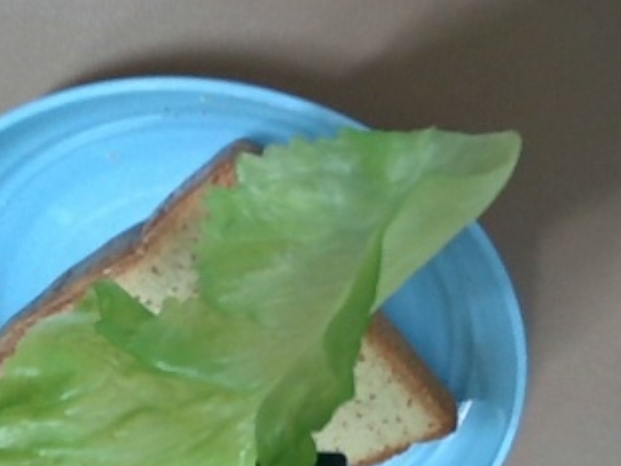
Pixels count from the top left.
Q1. Give me the range from the camera to the surface at [234, 201]. Report lengths in centimeters. Just the number.
A1. 16

Q2. Give me the direct distance from the surface at [553, 87] to the surface at [214, 15]. Report lengths in centimeters. Just the number.
A2. 10

Q3. The surface at [531, 33] is less than 9 cm from camera, true?
A3. No.

Q4. I need the actual distance from the surface at [531, 33] to the surface at [234, 201], not the on-screen one. Report lengths in centimeters. Just the number.
A4. 11

Q5. How do the surface at [322, 262] and the surface at [575, 63] compare, which is closer to the camera?
A5. surface at [322, 262]

